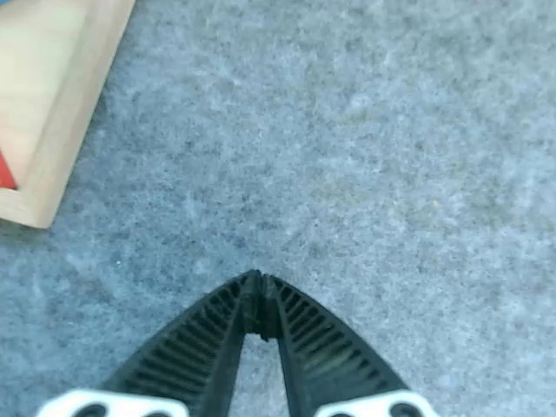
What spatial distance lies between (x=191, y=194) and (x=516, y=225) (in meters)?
0.115

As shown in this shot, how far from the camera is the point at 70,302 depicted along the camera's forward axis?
129 mm

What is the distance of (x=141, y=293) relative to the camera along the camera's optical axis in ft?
0.429

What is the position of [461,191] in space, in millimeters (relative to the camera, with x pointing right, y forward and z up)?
(62, 141, 6)

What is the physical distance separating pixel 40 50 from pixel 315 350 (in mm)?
141

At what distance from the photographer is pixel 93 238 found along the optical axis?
0.437ft

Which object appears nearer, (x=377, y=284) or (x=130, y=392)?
(x=130, y=392)

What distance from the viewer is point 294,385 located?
0.081 m

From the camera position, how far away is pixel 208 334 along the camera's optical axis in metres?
0.094

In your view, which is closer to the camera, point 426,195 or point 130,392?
point 130,392

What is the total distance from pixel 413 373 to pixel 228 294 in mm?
69

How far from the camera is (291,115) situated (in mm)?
143

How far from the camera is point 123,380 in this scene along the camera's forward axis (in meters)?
0.078

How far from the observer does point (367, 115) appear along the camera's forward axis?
0.473ft

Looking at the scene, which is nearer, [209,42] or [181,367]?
[181,367]

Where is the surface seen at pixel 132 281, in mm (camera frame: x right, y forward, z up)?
(-53, 131, -24)

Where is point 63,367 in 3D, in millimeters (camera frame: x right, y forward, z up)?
(-73, 126, -51)

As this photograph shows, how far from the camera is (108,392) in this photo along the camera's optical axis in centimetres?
7.4

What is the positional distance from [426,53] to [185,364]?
135 millimetres

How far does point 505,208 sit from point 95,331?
0.480 feet

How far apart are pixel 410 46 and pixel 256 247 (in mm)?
95
